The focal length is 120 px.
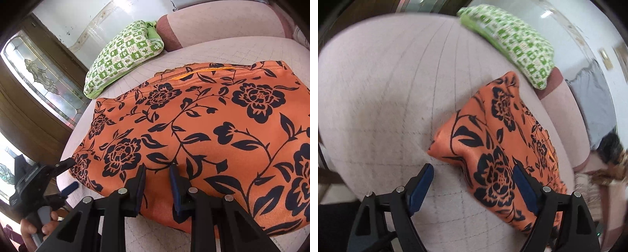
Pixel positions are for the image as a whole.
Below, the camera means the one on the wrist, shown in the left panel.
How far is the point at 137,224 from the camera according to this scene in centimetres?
12.0

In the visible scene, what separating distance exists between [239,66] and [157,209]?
0.25m

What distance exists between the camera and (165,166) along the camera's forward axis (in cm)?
12.8

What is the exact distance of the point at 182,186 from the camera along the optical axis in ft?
0.27

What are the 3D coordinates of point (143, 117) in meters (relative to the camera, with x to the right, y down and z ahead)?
(-0.023, -0.033, 0.202)

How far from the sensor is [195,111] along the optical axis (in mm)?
151

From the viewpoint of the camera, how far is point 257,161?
7.9cm

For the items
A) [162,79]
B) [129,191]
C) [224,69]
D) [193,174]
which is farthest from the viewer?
[162,79]

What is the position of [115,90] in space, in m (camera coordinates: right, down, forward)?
(-0.185, -0.204, 0.477)

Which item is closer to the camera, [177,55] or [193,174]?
[193,174]

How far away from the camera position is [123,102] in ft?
0.90

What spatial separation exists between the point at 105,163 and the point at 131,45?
18.98 inches

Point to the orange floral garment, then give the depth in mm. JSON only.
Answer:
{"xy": [213, 126], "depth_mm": 124}

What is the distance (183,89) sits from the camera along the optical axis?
0.635 feet

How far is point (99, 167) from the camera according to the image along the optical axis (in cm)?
18.1

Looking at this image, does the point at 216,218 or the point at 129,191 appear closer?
the point at 216,218

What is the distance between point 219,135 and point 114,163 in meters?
0.15

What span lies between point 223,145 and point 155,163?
0.08 meters
